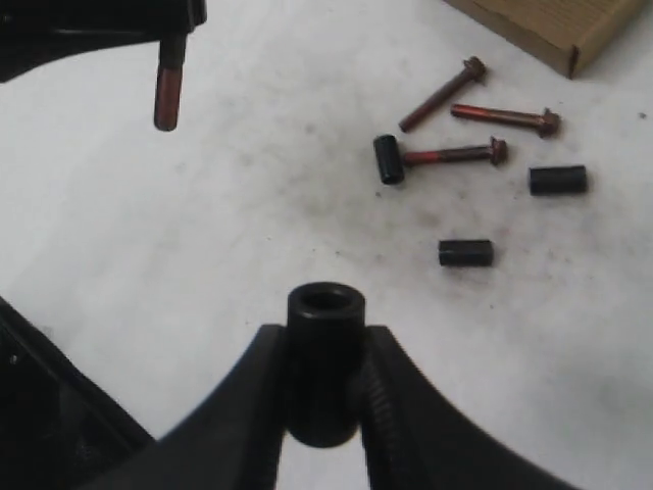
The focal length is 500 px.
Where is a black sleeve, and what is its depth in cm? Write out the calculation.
Pixel: (323, 362)
Endpoints: (326, 282), (326, 447)
Apparent span = 447 - 282 = 165 px
Physical span ≈ 3.6 cm
Distance = focal length · physical span / apparent span = 500 · 3.6 / 165 = 10.9 cm
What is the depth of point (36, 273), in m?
0.505
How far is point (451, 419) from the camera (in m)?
0.079
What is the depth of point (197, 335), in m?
0.418
